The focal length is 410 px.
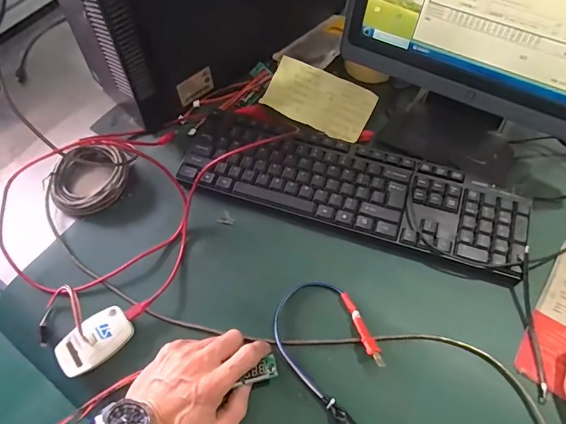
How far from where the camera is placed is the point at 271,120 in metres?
0.57

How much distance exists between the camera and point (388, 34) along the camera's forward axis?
49.9 centimetres

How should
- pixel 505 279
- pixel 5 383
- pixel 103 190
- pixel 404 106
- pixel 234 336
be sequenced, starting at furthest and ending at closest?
pixel 5 383, pixel 404 106, pixel 103 190, pixel 505 279, pixel 234 336

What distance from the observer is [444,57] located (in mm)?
490

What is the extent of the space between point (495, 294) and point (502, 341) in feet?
0.16

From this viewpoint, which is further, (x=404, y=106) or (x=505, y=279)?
(x=404, y=106)

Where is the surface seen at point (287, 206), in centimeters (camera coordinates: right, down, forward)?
(0.6, -0.6, 50.2)

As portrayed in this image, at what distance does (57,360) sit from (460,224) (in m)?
0.47

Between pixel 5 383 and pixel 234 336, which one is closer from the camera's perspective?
pixel 234 336

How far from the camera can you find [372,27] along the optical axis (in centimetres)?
50.2

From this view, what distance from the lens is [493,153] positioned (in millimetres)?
532

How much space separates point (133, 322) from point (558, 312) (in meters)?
0.46

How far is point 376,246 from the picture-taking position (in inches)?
18.76

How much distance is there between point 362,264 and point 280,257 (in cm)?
9.5

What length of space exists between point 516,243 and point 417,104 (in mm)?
229

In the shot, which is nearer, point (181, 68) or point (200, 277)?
point (200, 277)

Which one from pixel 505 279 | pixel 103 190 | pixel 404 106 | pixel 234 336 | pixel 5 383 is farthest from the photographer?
pixel 5 383

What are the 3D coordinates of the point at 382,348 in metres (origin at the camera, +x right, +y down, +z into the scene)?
(0.105, 0.144, 0.434)

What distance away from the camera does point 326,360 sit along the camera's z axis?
0.43 meters

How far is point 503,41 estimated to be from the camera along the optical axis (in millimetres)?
442

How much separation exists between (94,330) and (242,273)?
6.67 inches

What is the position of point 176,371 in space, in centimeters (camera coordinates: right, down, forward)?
(-9.9, 14.9, 38.5)

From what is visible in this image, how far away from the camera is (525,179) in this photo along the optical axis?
533 millimetres
